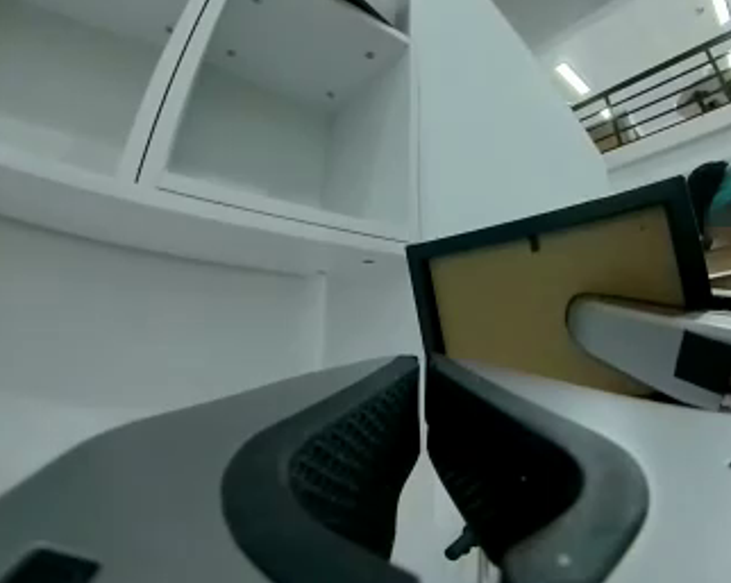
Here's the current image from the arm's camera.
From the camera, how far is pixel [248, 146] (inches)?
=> About 22 in.
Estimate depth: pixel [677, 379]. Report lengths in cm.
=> About 10 cm.
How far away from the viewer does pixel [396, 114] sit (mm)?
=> About 468 mm.
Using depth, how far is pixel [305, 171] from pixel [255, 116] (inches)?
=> About 6 in.
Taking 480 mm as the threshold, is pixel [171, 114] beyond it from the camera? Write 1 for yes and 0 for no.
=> 0
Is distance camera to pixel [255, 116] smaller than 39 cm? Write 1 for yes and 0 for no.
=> 0
